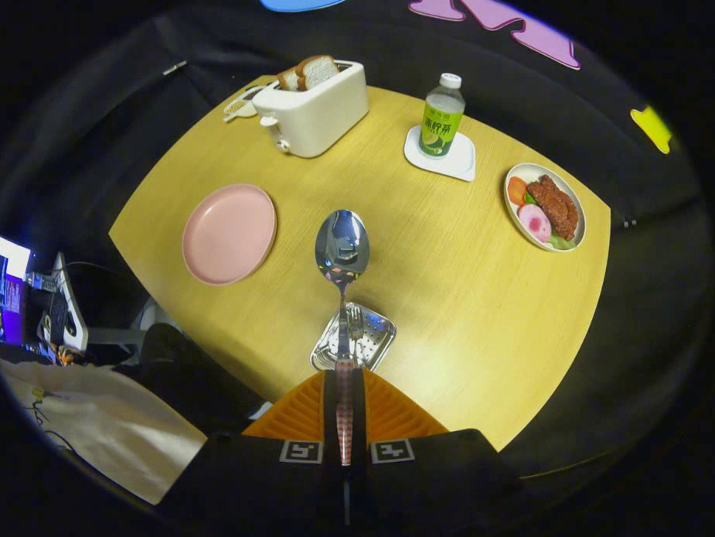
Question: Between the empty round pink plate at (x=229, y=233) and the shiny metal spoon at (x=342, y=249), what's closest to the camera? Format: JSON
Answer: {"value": "shiny metal spoon"}

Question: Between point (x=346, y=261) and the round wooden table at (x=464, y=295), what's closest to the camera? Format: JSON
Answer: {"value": "point (x=346, y=261)"}

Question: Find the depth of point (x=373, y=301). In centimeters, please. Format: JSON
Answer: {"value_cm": 37.4}

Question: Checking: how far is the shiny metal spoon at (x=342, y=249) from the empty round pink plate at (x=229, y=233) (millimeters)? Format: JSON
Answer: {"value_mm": 339}

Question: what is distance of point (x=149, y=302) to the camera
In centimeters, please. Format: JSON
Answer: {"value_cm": 118.9}

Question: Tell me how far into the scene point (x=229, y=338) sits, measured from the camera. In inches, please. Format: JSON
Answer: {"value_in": 14.8}

